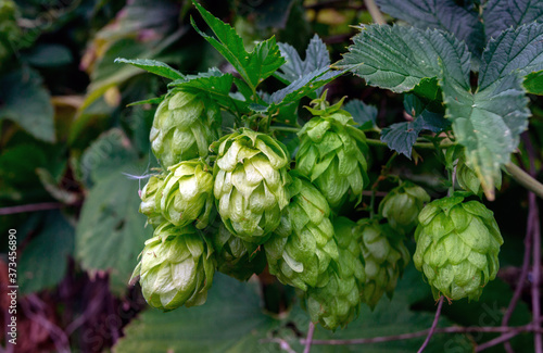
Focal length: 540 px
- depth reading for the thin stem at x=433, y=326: 22.2 cm
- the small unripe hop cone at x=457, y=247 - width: 3.0 cm
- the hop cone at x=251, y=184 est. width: 2.3 cm
